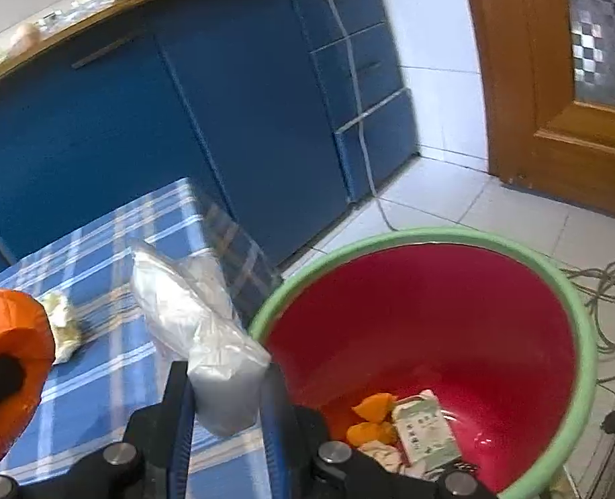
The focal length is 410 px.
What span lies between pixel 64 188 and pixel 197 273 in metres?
0.673

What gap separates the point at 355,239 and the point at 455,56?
0.659 metres

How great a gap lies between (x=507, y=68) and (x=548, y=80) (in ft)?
0.402

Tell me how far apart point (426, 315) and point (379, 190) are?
1015 millimetres

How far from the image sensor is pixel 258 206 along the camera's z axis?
1020 millimetres

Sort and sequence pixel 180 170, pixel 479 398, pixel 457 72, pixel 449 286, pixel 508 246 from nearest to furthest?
pixel 508 246 < pixel 449 286 < pixel 479 398 < pixel 180 170 < pixel 457 72

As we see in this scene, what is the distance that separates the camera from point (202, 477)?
0.193 metres

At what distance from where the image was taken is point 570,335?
229mm

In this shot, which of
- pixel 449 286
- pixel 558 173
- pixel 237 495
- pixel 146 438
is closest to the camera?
pixel 146 438

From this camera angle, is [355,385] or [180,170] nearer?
[355,385]

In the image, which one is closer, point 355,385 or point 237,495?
point 237,495

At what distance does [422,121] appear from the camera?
4.485 ft

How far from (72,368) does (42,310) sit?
16.0 cm

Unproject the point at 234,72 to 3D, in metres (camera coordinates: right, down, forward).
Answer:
(-0.149, -0.398, 0.852)

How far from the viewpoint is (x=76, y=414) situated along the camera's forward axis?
0.246m

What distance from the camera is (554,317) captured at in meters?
0.259

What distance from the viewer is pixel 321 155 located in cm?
112.3

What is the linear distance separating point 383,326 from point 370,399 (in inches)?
4.32

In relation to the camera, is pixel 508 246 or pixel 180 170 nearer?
pixel 508 246

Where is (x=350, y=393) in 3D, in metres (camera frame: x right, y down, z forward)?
(0.052, 0.158, 0.438)

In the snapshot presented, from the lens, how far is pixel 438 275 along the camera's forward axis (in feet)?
1.163

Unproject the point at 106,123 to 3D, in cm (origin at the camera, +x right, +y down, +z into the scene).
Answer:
(-36.9, -24.5, 68.7)

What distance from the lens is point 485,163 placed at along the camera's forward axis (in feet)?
4.254
